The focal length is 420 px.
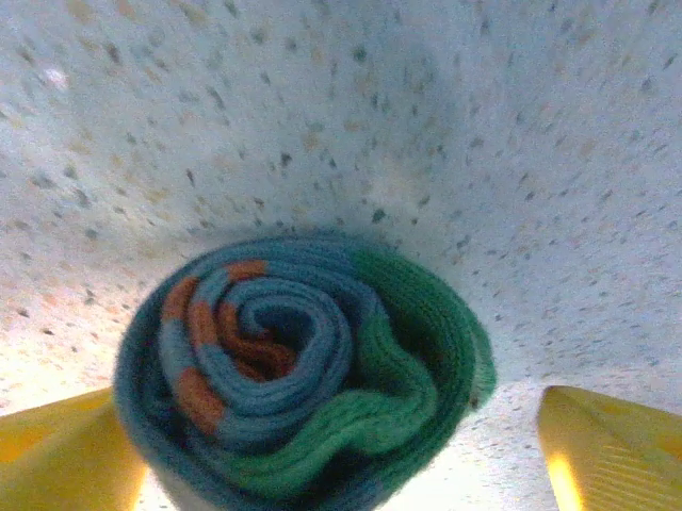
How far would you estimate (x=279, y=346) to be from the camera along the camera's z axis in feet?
0.313

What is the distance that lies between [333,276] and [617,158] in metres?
0.079

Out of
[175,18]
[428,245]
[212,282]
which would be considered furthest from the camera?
[428,245]

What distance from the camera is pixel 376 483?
0.078m

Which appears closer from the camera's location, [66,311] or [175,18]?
[175,18]

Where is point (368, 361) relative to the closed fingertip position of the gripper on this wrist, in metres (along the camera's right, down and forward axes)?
(0.005, -0.011, -0.004)

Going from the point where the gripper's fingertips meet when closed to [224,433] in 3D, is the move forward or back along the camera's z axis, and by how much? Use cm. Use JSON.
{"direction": "back", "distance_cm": 1.7}

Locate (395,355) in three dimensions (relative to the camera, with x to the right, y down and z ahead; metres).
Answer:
(0.012, 0.021, 0.087)

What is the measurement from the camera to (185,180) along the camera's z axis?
9.0cm

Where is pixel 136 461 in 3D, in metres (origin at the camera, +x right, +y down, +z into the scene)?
(-0.043, 0.043, 0.086)

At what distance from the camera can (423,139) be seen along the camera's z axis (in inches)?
3.68

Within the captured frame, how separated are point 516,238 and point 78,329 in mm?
125

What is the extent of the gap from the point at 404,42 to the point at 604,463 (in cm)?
8.4

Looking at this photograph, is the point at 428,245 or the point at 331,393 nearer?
the point at 331,393

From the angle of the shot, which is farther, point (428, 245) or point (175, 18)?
point (428, 245)

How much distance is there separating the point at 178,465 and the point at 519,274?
10.5cm

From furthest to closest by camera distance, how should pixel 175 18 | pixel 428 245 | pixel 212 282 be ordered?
pixel 428 245 → pixel 212 282 → pixel 175 18

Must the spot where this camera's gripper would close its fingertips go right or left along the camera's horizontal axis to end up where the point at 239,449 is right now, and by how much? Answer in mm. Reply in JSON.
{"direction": "left", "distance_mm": 20}

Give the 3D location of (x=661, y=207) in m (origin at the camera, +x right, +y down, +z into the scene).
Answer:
(0.093, -0.014, 0.119)

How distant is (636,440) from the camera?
0.214 feet

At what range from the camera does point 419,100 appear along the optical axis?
0.287 feet

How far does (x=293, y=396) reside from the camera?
0.082m

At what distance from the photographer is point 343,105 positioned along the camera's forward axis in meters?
0.086

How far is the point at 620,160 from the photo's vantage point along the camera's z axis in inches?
4.17

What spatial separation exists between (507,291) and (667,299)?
68 millimetres

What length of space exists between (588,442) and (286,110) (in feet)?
0.281

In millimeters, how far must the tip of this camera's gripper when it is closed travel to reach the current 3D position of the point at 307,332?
19
